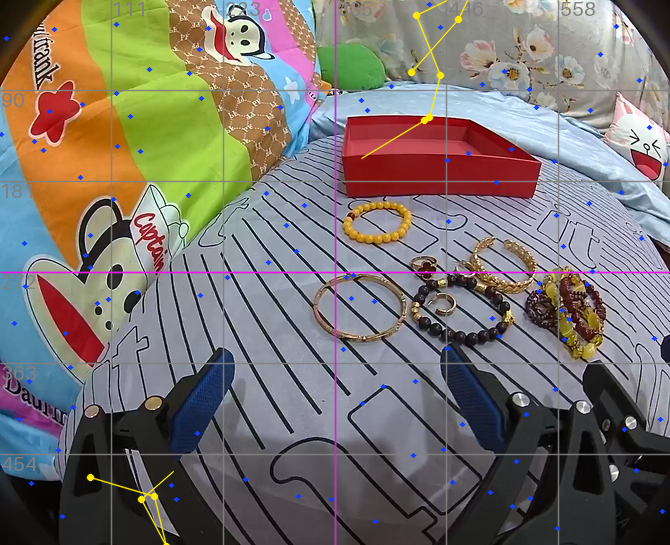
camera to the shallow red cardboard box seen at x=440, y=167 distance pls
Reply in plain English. Its depth is about 9.2 inches.
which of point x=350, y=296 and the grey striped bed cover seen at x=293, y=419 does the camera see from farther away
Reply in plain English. That's point x=350, y=296.
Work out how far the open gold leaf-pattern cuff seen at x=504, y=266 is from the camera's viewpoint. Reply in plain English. It's roughly 6.9 inches from the lens.
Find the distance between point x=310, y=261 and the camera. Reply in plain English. I'd estimate 8.1 inches.
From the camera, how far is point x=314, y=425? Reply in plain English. Its depth is about 4.6 inches.
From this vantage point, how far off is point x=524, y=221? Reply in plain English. About 8.4 inches.
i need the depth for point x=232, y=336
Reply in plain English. Approximately 6.3 inches.
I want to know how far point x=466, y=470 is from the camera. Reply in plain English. Roughly 3.3 inches from the viewpoint.
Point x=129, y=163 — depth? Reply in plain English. 8.1 inches from the camera.
